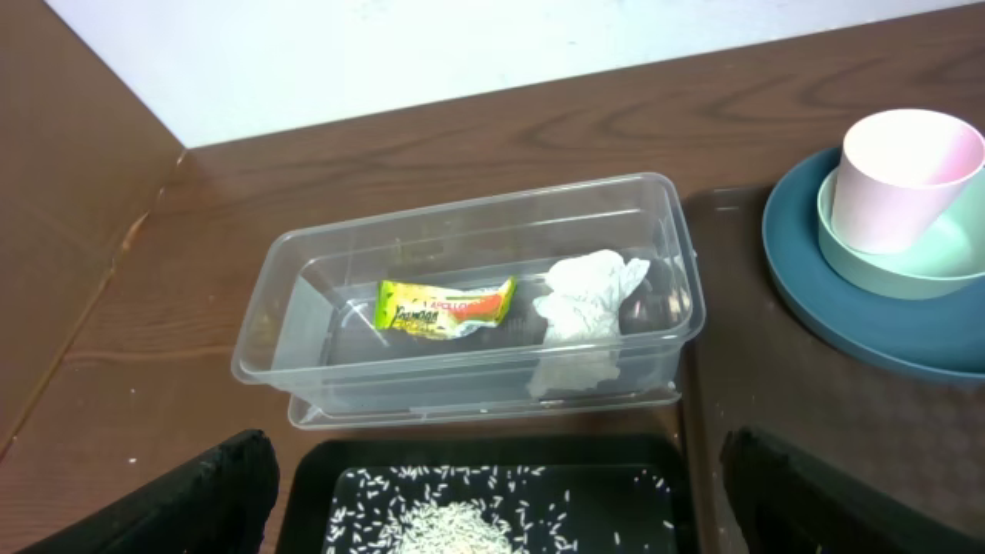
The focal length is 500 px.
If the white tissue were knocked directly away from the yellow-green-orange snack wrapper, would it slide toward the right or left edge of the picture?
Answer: right
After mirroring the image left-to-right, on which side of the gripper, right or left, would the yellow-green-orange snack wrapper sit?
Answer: right
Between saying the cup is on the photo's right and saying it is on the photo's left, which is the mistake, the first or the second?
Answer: the second
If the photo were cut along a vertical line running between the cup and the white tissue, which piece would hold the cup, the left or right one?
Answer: right
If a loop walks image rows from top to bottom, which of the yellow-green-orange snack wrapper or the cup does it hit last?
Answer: the yellow-green-orange snack wrapper
